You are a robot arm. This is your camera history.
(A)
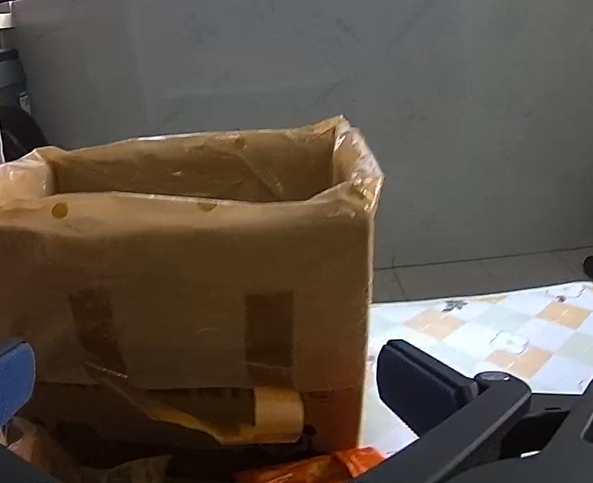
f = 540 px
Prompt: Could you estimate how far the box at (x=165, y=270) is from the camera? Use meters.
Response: 0.30m

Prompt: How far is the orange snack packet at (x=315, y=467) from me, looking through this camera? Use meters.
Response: 0.33m

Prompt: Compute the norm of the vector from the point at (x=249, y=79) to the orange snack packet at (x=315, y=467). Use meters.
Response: 1.32m

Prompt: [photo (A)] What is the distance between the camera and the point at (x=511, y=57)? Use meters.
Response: 1.48m

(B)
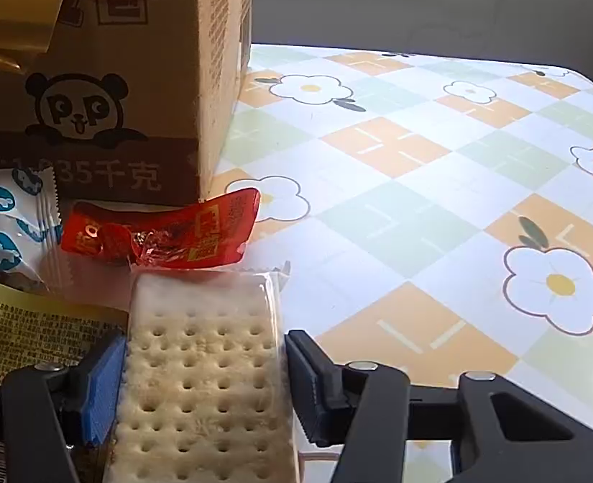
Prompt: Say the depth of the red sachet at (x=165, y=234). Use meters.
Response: 0.21m

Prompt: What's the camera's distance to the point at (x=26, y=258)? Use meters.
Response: 0.17m

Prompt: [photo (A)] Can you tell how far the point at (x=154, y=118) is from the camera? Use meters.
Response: 1.51m

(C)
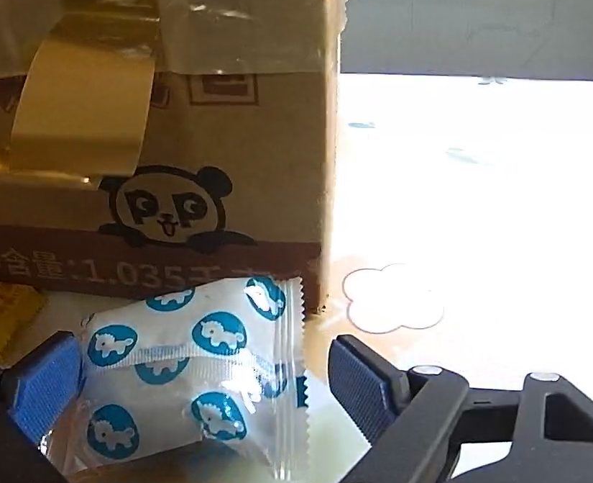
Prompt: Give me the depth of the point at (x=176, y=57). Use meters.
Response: 0.14m

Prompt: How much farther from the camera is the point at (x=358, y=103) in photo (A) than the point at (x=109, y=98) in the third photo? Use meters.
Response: 1.41m

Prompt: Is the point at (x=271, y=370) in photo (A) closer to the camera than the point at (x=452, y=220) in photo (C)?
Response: no

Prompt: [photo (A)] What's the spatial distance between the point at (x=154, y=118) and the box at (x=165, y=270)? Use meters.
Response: 1.31m

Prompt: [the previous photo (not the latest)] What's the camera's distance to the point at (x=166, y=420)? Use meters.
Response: 0.11m

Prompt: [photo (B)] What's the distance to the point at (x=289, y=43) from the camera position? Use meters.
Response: 1.45m

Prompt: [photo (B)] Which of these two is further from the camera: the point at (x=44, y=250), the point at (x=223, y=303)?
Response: the point at (x=44, y=250)

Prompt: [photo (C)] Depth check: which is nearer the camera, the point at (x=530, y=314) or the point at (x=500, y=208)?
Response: the point at (x=530, y=314)

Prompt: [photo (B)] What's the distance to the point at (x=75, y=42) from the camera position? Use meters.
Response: 0.19m

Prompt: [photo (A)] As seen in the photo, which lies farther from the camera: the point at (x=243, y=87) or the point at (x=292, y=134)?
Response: the point at (x=243, y=87)

